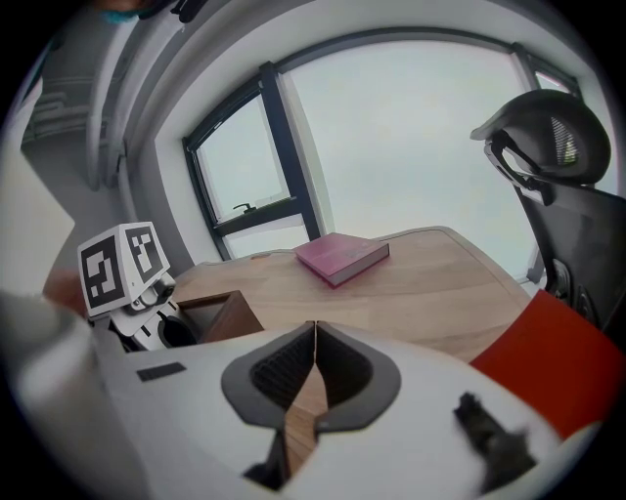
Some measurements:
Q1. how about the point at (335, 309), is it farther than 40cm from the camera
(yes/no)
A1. No.

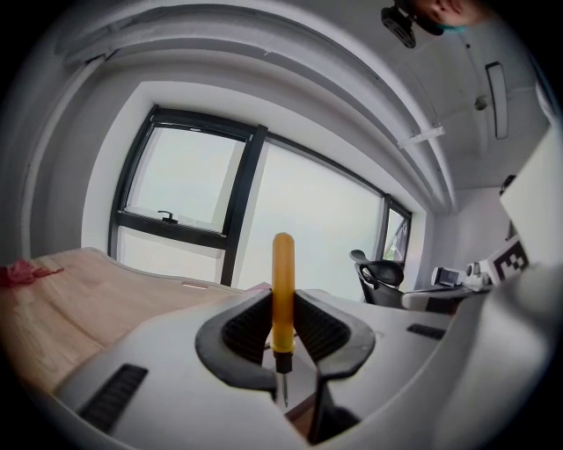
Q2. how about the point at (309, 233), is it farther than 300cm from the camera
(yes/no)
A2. No.

